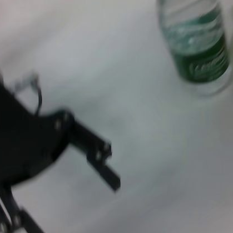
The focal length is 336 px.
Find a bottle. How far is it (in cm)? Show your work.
Location: (196, 39)
Opposite edges: (163, 37), (223, 29)
Apparent span = sqrt((223 - 163)^2 + (37 - 29)^2) = 61 px
Actual span ≈ 5.8 cm
Depth = focal length * actual span / apparent span = 336 * 5.8 / 61 = 31.9 cm
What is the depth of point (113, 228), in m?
0.350
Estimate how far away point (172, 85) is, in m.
0.418
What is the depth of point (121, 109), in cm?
42.7
